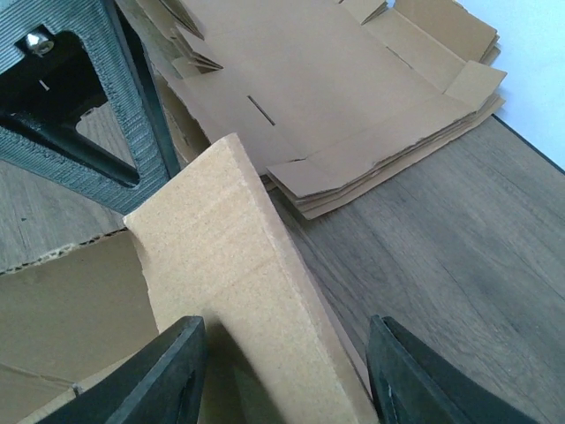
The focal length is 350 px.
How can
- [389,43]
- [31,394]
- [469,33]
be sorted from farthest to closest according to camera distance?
[389,43], [469,33], [31,394]

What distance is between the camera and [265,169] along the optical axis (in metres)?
0.38

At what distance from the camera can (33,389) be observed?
20.7cm

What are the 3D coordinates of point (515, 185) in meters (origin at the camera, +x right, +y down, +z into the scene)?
(0.301, -0.033, 0.438)

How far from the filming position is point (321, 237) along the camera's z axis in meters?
0.36

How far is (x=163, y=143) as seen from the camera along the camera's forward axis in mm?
122

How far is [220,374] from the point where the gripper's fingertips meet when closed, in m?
0.02

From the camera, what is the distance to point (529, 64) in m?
0.46

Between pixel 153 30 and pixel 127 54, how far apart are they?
459mm

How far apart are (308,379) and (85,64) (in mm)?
152

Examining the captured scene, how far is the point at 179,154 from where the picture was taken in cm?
36.5

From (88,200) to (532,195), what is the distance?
0.52 meters

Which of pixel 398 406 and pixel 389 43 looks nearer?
pixel 398 406

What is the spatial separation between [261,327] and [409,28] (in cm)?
59.9

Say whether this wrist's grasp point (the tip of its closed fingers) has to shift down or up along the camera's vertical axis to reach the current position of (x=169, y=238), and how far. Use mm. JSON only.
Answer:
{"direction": "up", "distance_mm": 26}

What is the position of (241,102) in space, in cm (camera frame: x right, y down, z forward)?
(-4.9, -13.6, 43.0)

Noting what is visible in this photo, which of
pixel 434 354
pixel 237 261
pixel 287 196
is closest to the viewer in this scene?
pixel 434 354

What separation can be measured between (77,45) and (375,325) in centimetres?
11.8

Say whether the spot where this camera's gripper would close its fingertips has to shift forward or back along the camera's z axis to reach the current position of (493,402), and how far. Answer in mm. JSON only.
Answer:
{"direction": "back", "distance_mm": 42}

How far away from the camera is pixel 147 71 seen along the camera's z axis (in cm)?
15.2

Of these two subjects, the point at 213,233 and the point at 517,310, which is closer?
the point at 213,233

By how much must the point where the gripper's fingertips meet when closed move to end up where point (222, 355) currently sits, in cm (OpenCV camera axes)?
(-1.8, 0.6, 0.2)

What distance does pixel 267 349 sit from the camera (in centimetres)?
8.9

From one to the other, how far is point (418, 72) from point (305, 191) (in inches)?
12.40

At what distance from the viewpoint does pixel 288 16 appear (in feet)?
1.78

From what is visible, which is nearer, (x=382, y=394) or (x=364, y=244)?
(x=382, y=394)

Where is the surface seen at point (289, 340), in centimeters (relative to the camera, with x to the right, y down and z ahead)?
(0.2, 3.2, 8.6)
